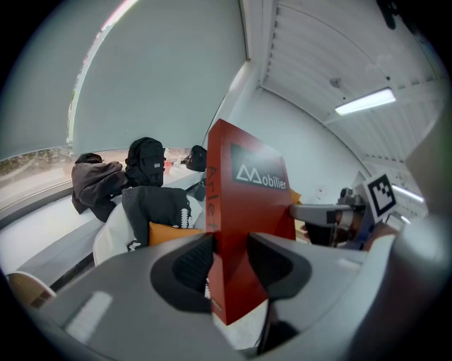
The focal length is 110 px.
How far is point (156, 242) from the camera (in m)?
0.534
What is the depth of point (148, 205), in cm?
57.8
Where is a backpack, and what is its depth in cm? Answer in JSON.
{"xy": [196, 161], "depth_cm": 156.4}
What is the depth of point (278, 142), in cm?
252.8
